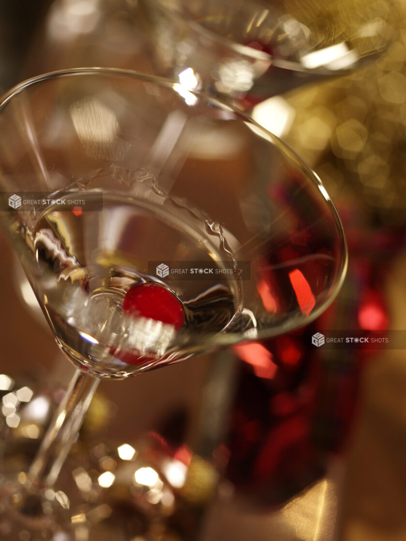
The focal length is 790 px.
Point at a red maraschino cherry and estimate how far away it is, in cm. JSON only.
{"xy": [150, 309], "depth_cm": 22.0}
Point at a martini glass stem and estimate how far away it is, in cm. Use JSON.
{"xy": [63, 431], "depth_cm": 26.0}
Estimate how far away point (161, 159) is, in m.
0.27
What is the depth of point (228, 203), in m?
0.26
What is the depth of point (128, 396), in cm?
30.0
